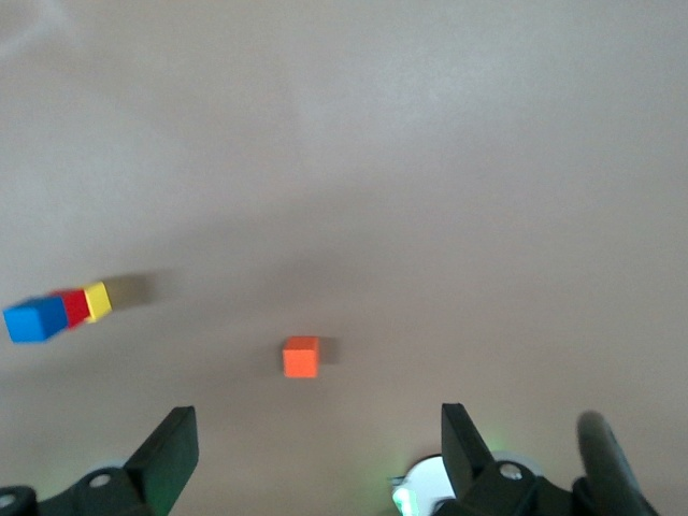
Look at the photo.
Which is closer: point (553,83), point (74,231)?
=> point (553,83)
Taking point (670,116) as the closer one, how much farther is point (432,500)?
=> 11.0 centimetres
What's the camera depth reading for point (129,188)?
=> 65.7 centimetres
How distant is point (129,188) from point (74,231)?
=> 12.6 centimetres
Distance from camera to point (182,184): does it exceed 50 centimetres? Return a boolean.
=> true
Check whether the distance from the camera to point (543,314) is below 90 centimetres. Return a boolean.
=> true
